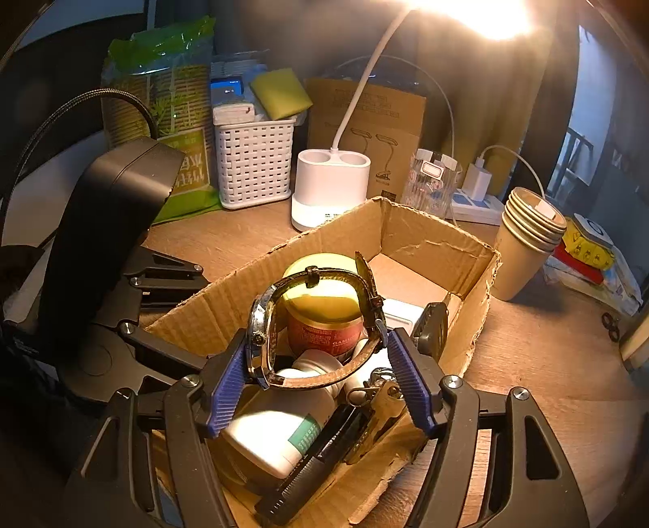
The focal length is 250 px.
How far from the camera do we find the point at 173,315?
0.12 metres

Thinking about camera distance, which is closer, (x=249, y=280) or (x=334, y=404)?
(x=334, y=404)

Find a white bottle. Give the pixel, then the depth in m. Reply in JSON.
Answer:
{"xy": [276, 438], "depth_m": 0.094}

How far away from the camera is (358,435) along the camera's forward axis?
0.12 meters

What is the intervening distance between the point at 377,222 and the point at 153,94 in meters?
0.28

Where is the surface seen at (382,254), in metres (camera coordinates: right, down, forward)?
(0.067, -0.013, 0.265)

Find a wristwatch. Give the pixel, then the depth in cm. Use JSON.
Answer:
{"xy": [316, 328], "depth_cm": 13.6}

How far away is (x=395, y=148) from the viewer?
284 mm

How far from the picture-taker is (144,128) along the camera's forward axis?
19.8 centimetres

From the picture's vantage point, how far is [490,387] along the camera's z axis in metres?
0.16

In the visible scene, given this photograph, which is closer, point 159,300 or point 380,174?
point 159,300

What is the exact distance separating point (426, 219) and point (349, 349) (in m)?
0.14

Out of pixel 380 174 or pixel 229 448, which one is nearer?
pixel 229 448

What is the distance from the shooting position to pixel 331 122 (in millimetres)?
298

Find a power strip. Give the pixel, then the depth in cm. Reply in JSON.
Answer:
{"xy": [473, 206], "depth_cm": 33.5}

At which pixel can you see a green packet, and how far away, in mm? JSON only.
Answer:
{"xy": [170, 113], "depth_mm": 201}

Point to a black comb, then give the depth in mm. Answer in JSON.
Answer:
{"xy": [307, 474], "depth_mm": 100}

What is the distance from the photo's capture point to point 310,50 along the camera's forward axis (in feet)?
1.03

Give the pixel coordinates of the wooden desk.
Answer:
[547,357]

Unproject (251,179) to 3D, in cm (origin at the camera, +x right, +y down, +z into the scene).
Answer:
(-8.7, -10.9, 29.4)

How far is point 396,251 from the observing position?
0.825 feet

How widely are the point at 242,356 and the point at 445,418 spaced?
0.270 ft

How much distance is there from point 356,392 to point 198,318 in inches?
4.08
